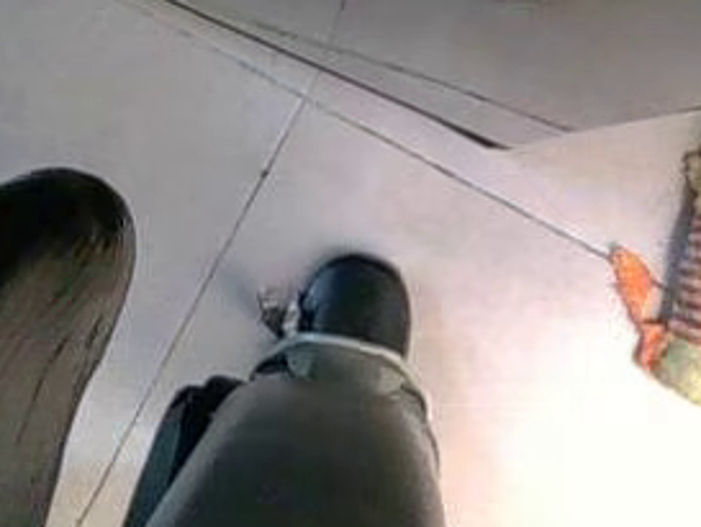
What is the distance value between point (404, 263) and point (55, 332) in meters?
0.595

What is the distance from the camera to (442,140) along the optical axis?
657mm

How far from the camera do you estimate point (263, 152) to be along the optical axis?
2.165ft

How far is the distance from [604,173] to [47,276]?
58.9 centimetres

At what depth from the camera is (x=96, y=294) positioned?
9.5cm

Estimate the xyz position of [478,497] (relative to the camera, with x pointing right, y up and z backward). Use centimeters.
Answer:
(8.3, -14.8, -69.4)

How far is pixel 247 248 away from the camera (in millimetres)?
669

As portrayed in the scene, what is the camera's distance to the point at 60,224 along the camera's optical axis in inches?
3.43

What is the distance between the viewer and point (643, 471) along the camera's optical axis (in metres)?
0.674

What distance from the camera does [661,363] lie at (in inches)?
25.96

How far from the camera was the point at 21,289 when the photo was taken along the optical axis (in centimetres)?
7.8

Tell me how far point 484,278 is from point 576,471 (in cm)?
13.5

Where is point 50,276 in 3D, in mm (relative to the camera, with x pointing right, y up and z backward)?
(-24, -1, -84)

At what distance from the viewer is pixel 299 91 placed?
0.653m

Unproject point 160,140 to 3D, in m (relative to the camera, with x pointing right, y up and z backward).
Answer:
(-0.119, 0.078, -0.651)

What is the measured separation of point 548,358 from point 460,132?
0.506 feet
